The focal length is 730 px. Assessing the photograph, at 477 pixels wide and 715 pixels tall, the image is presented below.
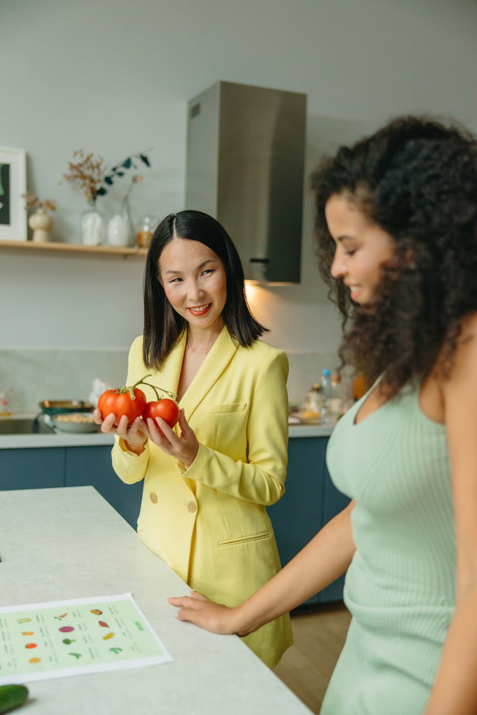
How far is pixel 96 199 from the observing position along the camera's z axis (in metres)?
3.41

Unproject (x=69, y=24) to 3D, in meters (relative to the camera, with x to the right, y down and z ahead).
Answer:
(-0.78, -1.54, 3.36)

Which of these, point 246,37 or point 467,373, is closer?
point 467,373

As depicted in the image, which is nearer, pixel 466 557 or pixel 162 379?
pixel 466 557

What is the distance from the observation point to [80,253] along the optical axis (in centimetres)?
346

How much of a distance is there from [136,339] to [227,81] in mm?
2209

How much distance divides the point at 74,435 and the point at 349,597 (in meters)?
2.04

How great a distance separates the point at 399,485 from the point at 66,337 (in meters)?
2.80

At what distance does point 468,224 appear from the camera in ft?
2.62

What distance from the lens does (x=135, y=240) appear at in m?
3.53

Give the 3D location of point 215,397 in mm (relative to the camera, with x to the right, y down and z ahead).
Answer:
(-52, 92, 1671)

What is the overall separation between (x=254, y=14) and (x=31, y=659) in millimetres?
3490

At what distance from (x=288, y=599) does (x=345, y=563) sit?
0.37ft

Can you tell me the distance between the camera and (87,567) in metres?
1.39

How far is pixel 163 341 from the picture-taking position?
183 cm

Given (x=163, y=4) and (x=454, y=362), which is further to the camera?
(x=163, y=4)

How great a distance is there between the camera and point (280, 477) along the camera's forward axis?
1624 mm

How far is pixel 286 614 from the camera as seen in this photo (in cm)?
151

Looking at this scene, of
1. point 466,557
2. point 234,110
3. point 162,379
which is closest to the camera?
point 466,557

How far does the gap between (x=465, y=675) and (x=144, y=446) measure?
1042 millimetres

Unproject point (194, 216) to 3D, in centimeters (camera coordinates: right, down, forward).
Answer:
(-10, -33, 168)

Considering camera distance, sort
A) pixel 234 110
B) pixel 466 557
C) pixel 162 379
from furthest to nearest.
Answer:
pixel 234 110 > pixel 162 379 > pixel 466 557

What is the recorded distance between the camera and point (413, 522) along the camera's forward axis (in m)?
0.90
